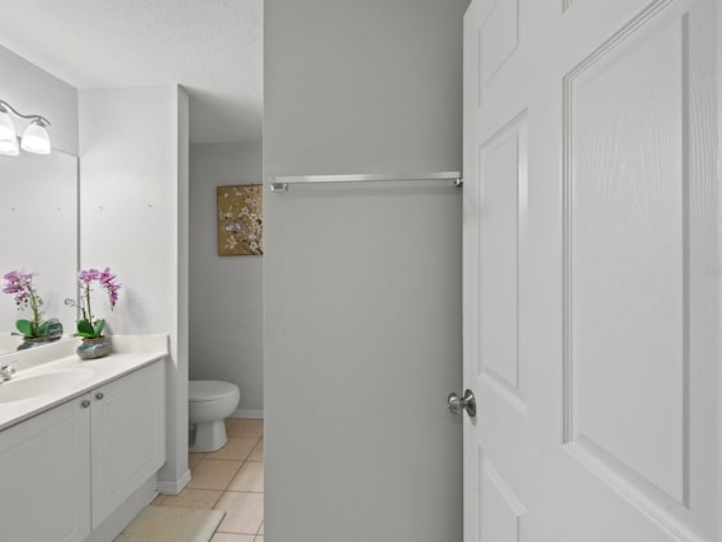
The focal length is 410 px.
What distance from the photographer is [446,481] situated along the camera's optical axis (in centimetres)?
130

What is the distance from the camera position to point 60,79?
2.34m

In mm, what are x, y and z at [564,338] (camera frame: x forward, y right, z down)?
(638, 312, 104)

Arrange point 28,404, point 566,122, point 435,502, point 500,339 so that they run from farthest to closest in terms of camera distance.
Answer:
point 28,404, point 435,502, point 500,339, point 566,122

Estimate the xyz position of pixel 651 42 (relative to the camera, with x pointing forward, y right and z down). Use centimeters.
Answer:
(47, 33, -26)

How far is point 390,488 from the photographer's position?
4.27 feet

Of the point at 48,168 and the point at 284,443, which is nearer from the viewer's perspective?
the point at 284,443

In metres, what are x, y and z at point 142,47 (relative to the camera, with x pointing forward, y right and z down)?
(2.07, -1.14, -1.16)

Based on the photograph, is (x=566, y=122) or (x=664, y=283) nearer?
(x=664, y=283)

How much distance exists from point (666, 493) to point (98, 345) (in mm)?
2667

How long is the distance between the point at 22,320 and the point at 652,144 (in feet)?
8.93

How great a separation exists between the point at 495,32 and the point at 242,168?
10.4 ft

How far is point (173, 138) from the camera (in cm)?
248

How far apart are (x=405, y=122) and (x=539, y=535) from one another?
1111 mm

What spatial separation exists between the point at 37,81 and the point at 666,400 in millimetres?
3005

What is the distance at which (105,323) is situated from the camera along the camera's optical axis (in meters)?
2.49

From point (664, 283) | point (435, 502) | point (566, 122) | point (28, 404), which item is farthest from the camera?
point (28, 404)

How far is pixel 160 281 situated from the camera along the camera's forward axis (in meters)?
2.49

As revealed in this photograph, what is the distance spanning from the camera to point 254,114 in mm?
3075

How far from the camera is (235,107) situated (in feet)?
9.63

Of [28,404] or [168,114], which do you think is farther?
[168,114]

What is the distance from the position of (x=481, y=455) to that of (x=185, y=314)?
6.90ft

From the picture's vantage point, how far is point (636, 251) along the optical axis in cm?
50
